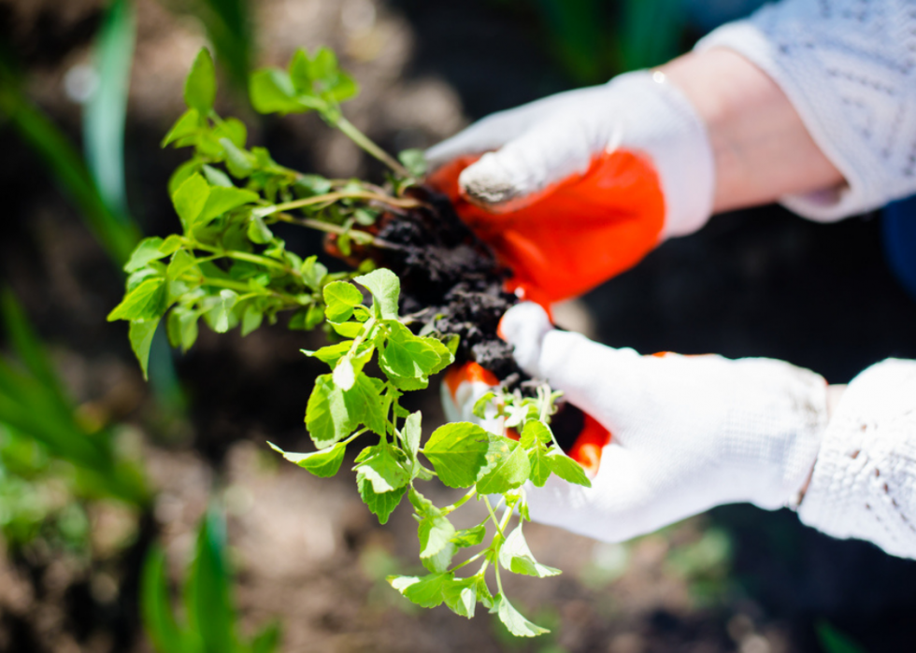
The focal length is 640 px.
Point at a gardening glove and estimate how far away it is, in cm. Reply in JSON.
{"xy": [671, 429], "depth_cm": 31.4}
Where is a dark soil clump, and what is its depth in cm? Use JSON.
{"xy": [451, 282], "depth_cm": 31.2}
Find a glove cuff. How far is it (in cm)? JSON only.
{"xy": [669, 147], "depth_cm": 37.5}
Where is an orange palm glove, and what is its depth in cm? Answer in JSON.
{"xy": [580, 180], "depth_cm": 36.4}
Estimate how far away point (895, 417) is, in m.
0.290
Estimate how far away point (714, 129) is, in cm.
38.2
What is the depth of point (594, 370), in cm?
30.8
